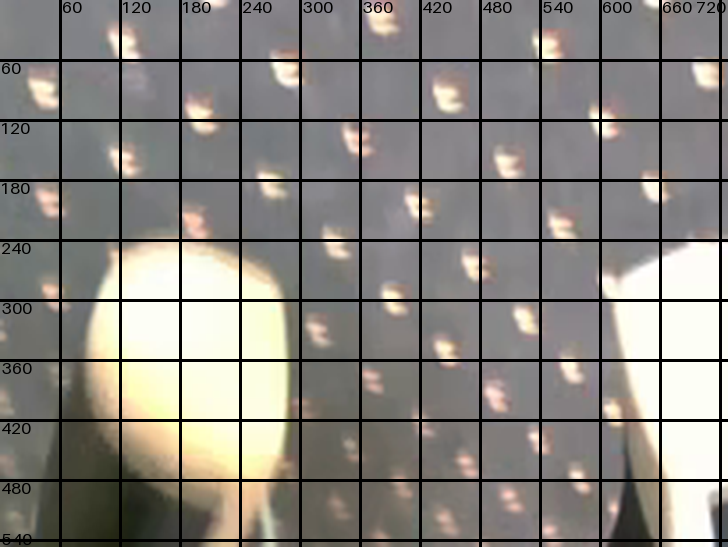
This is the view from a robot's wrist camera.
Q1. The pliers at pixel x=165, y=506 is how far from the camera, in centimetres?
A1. That's 7.6 centimeters.

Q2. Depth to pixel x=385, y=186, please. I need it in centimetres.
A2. Depth: 21.0 centimeters.

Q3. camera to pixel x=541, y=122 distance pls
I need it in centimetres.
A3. Close to 19.5 centimeters.

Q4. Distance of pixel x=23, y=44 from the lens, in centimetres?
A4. Looks like 18.9 centimeters.

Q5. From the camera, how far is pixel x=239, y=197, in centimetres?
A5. I'd estimate 21.5 centimeters.

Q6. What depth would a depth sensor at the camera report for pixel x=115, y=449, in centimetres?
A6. About 7.6 centimeters from the camera.

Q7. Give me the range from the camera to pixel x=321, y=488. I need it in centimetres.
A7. Close to 29.8 centimeters.

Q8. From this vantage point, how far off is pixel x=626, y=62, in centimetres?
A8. Looks like 18.3 centimeters.

